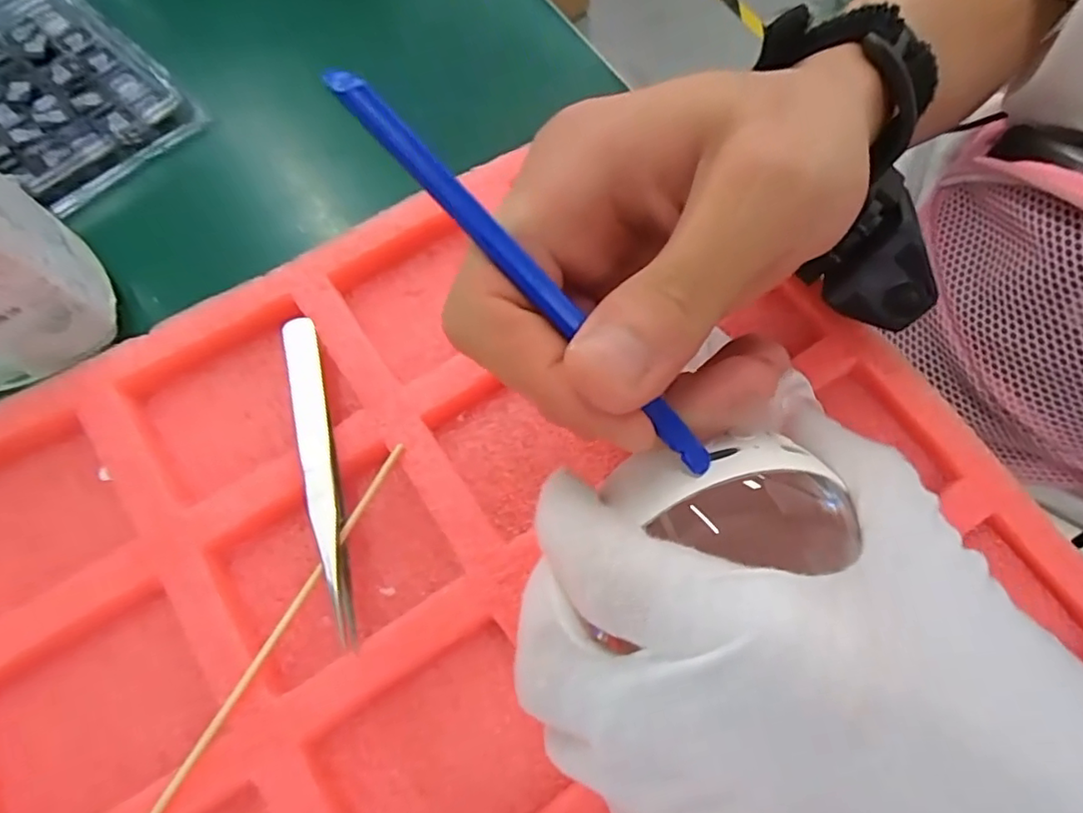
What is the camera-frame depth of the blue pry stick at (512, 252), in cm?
12.0
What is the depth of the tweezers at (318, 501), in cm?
19.0
